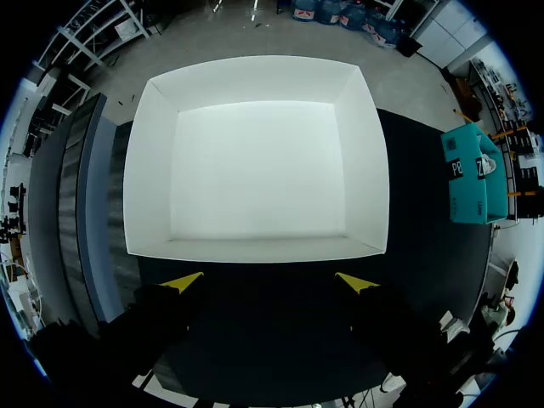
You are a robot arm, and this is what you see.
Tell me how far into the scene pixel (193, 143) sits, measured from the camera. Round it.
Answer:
34 cm.
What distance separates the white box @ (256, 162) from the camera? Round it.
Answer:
34 cm.
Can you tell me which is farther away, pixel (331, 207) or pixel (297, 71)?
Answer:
Pixel (331, 207).
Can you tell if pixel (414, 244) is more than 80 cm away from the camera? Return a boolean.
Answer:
False
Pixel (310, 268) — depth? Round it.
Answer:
35 cm.
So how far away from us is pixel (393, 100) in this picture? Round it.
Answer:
35 cm.
